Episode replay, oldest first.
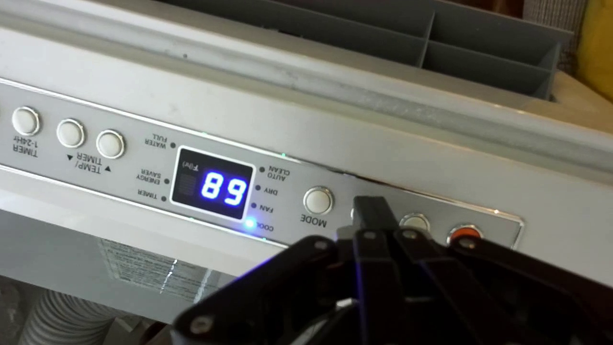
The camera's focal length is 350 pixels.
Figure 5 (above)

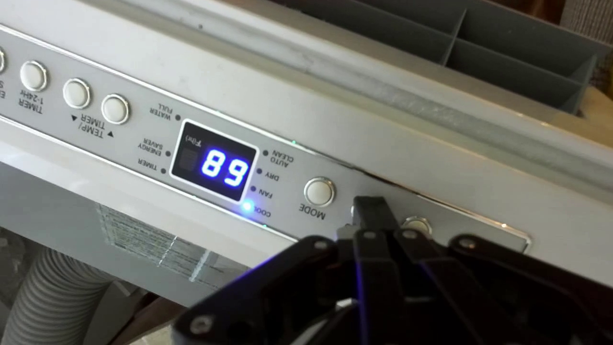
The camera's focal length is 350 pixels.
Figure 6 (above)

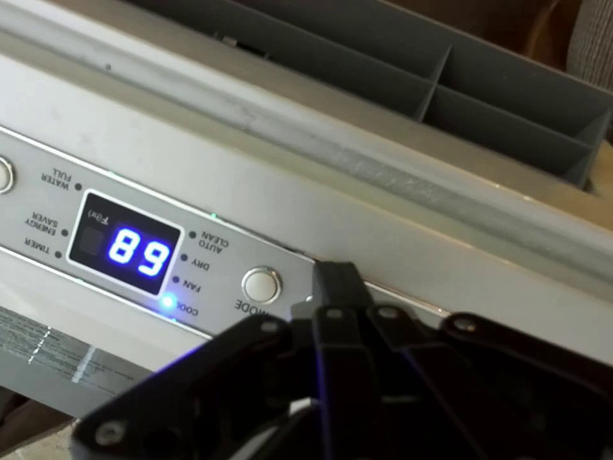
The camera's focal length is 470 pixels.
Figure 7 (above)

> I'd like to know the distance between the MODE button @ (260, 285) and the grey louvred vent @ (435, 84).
Estimated: 5.0 inches.
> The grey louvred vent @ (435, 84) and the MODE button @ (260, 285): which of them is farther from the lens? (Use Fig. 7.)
That's the grey louvred vent.
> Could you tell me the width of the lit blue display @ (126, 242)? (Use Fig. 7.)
Looks like 1.6 inches.
